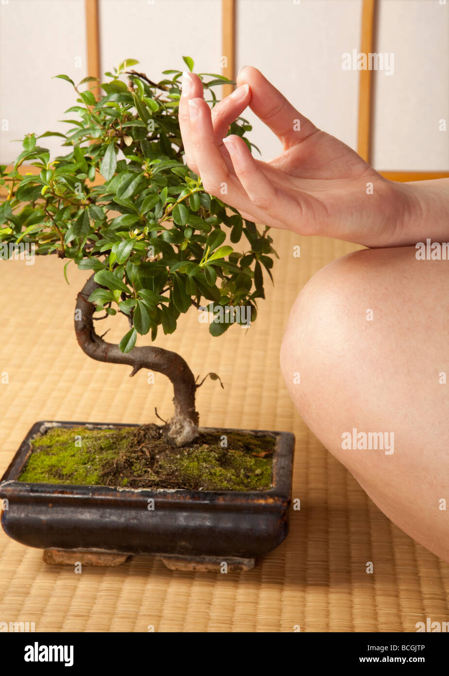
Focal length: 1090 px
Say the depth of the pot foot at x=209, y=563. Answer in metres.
around 0.652 metres
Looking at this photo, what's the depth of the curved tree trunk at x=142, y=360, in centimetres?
around 65.8 centimetres
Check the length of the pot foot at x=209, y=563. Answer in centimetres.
around 5.5 centimetres
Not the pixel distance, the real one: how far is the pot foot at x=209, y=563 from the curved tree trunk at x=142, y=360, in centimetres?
around 12.8 centimetres
